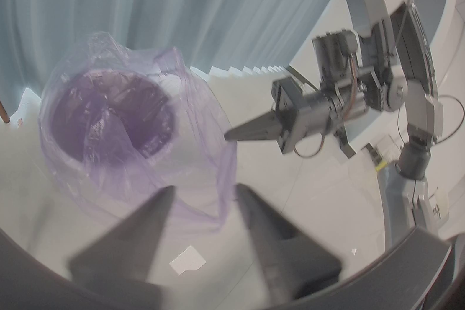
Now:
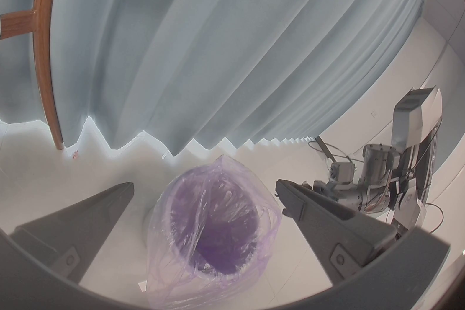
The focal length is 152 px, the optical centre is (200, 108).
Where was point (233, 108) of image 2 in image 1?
[149, 28]
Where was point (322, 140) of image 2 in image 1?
[294, 69]
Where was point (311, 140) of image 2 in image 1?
[281, 70]
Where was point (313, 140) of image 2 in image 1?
[284, 70]
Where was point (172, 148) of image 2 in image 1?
hidden
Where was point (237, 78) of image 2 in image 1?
out of view
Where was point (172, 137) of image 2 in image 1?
hidden
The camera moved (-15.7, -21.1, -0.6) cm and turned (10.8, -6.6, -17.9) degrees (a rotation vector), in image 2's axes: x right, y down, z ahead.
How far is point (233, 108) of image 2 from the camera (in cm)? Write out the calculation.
Same point in image 1: (149, 28)
Lens distortion: too large to triangulate
Estimated depth ≈ 53.1 cm
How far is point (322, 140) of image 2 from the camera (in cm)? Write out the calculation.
Same point in image 1: (294, 69)
Lens distortion: too large to triangulate
Estimated depth ≈ 188.3 cm
